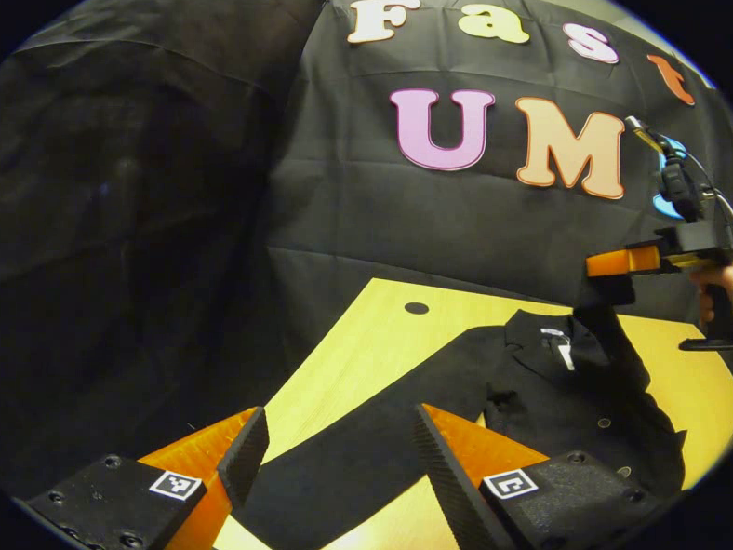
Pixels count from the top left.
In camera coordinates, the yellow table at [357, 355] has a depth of 44.4 centimetres.
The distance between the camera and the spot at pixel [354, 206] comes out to 83.4 centimetres.
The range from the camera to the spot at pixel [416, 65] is 64.5 centimetres.
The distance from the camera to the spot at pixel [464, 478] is 6.9 centimetres.
